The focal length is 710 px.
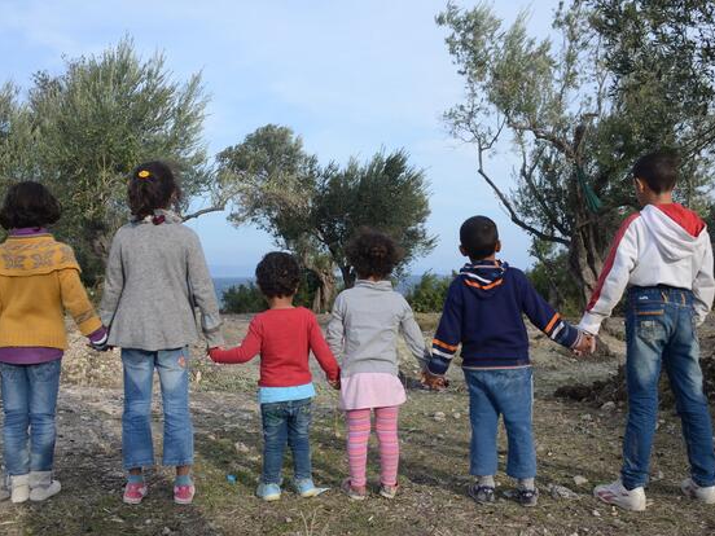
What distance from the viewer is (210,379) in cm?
1028

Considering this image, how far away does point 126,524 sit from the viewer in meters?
3.80

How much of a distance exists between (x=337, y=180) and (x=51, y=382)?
23.1 metres

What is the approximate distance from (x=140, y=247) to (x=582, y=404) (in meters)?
5.41

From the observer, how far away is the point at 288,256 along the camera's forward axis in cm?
423

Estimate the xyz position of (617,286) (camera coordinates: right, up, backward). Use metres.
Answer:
(1.50, -0.11, -4.13)

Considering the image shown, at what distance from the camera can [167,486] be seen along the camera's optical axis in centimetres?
441

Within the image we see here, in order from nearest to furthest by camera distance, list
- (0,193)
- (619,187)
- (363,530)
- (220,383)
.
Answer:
(363,530), (220,383), (619,187), (0,193)

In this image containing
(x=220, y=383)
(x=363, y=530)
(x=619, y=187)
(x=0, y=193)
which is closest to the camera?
(x=363, y=530)

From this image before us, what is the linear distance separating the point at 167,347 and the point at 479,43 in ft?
45.2

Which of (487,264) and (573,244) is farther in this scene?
(573,244)

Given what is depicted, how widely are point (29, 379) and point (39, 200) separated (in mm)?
1048

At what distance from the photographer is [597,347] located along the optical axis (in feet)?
48.8

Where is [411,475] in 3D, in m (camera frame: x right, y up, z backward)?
(0.36, -1.40, -4.79)

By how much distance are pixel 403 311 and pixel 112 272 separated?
5.67 feet

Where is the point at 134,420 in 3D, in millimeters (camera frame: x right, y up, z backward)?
(-1272, -866, -4041)

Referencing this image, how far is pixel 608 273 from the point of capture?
13.8 feet

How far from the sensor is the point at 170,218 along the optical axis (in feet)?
13.6

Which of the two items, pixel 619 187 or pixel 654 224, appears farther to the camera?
pixel 619 187

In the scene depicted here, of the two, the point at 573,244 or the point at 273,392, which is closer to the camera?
the point at 273,392

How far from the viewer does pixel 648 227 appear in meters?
4.18

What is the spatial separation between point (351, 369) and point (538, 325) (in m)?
1.14

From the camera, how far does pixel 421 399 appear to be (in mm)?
8211
